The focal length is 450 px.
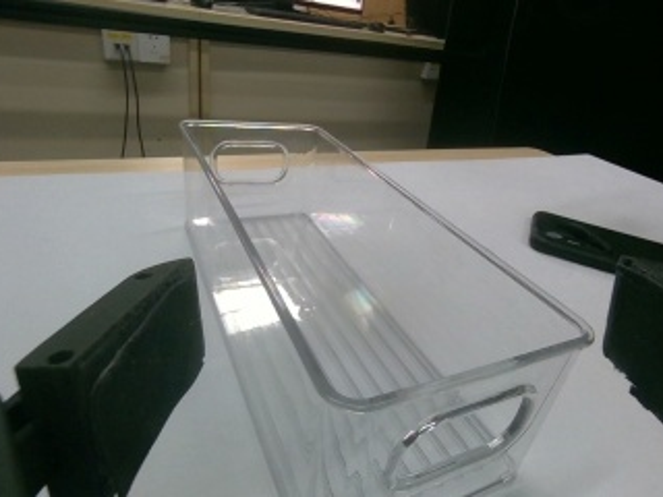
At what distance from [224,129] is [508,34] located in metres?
1.418

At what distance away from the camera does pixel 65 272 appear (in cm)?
27.2

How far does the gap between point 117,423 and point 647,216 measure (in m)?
0.567

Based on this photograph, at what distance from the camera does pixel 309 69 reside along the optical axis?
5.326ft

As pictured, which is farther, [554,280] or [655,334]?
[554,280]

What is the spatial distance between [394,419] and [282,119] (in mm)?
1647

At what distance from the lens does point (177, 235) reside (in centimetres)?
32.1

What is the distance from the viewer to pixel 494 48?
1.453 meters

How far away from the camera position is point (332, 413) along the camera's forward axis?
0.106 meters

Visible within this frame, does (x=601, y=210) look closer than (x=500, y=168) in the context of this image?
Yes

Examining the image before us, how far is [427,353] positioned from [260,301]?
11.3 cm

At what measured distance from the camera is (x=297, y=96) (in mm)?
1649

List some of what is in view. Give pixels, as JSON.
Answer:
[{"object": "clear rectangular plastic bin", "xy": [376, 301]}]

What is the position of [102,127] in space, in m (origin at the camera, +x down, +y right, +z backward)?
(-0.359, -0.675, -1.368)

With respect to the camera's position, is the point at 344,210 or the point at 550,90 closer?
the point at 344,210

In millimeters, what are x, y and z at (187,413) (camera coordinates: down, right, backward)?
(71, -62, -197)

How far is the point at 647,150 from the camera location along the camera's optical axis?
3.775 ft

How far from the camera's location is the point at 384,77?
178.9 cm
